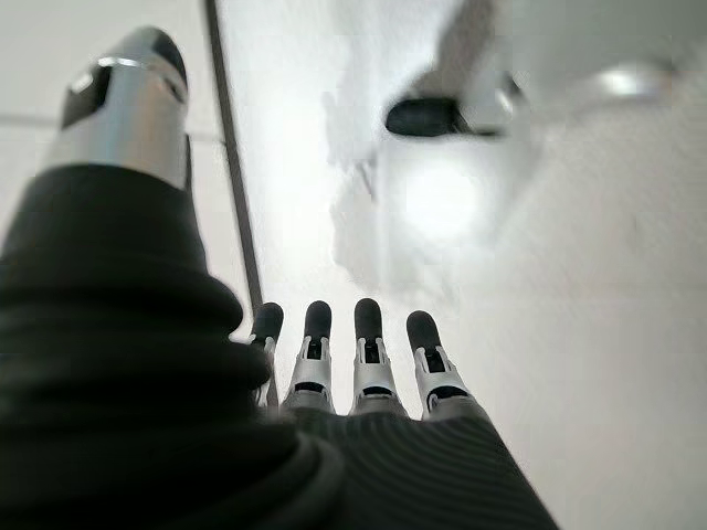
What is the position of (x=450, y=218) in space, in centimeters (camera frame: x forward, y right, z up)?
(58.1, 20.0, 4.5)

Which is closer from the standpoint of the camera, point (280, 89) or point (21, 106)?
point (21, 106)

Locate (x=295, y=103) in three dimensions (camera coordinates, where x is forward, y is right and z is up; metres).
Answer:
(0.565, -0.055, 0.229)

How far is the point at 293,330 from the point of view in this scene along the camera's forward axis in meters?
0.63

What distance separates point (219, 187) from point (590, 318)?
618mm

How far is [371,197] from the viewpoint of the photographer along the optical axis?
0.59 meters

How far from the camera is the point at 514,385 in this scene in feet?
2.04

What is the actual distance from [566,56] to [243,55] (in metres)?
0.47

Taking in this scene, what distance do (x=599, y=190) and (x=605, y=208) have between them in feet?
0.10

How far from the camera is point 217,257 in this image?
479 millimetres

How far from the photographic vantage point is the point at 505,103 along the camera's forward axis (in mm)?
529

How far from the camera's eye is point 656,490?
61.8cm

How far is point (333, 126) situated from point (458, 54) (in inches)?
8.20

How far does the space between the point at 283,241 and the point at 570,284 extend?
0.48 meters

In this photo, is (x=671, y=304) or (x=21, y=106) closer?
(x=21, y=106)

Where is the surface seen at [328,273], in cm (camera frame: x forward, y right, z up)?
(62.5, -0.2, -5.1)

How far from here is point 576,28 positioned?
49.9 cm

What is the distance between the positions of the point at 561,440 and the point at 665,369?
20.1 cm

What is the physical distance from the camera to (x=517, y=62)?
1.700 feet

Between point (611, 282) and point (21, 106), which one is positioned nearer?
point (21, 106)

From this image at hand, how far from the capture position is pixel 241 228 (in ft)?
1.81
